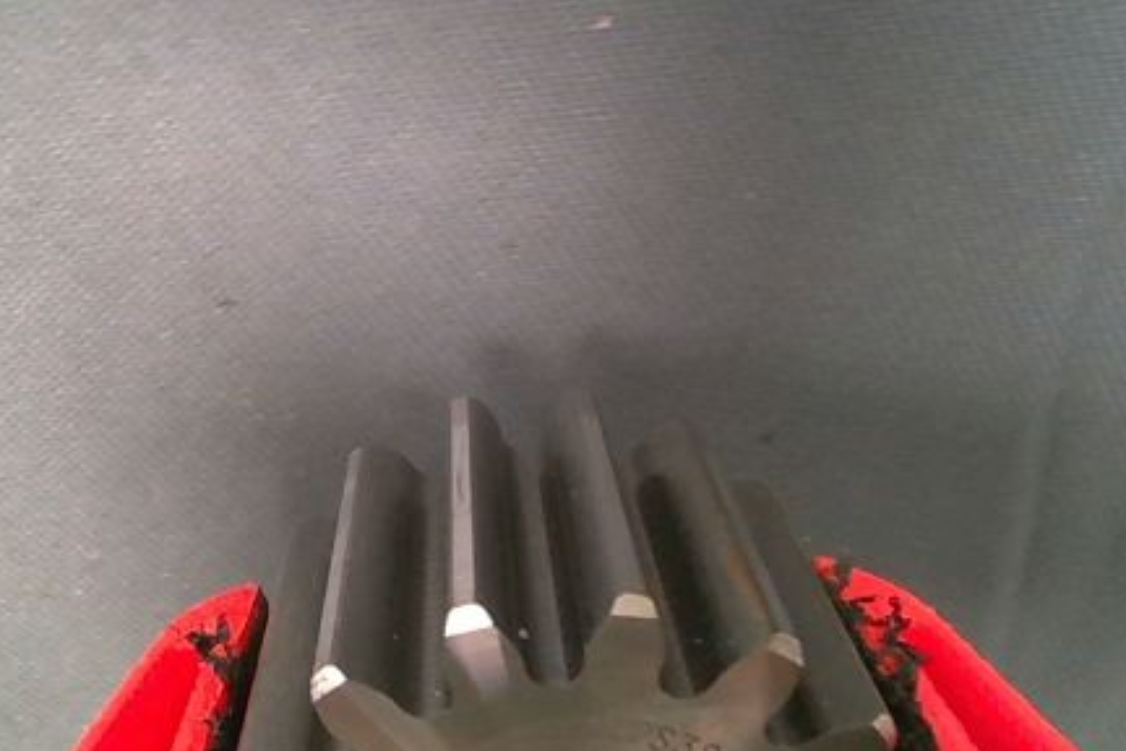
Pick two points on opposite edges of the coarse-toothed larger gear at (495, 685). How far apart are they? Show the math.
Real span ≈ 4.3 cm
Endpoints: (256, 685), (871, 685)
Apparent span = 871 − 256 = 615 px
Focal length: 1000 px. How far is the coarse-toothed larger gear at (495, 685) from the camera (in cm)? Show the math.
Depth = focal length × real span / apparent span = 1000 × 4.3 / 615 = 7.0 cm
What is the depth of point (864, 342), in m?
0.106
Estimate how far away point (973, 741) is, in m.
0.067
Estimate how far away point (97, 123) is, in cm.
8.9
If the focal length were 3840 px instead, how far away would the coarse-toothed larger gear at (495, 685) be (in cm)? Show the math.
Depth = focal length × real span / apparent span = 3840 × 4.3 / 615 = 26.8 cm
